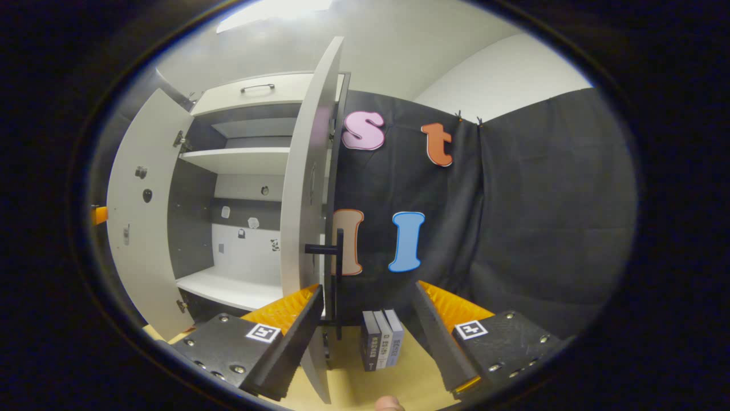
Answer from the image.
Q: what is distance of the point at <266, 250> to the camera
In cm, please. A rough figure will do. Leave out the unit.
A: 57
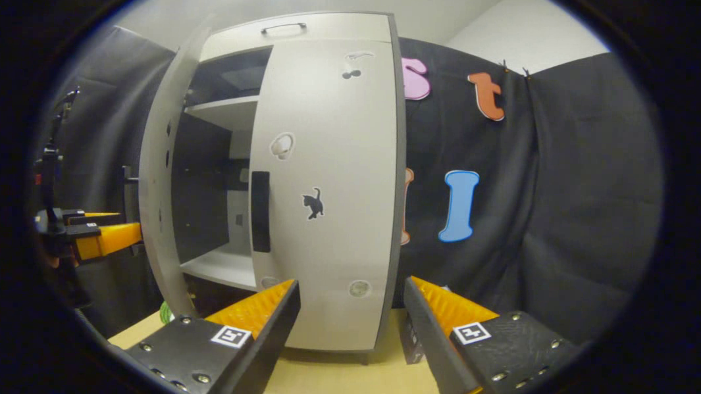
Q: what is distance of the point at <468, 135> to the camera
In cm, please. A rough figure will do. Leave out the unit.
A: 61
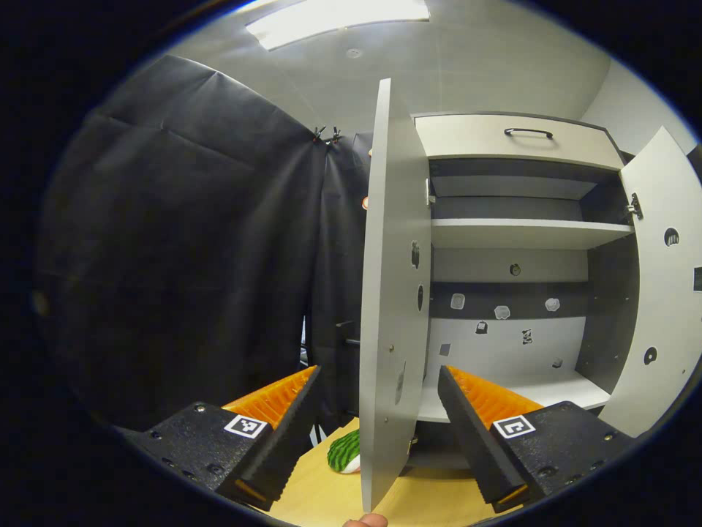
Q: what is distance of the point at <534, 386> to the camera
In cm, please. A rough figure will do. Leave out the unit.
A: 39
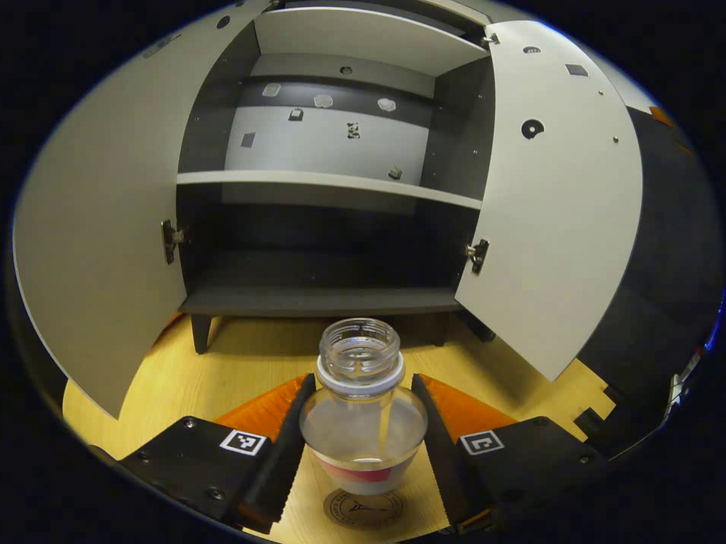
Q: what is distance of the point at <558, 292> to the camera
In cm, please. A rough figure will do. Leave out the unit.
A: 21
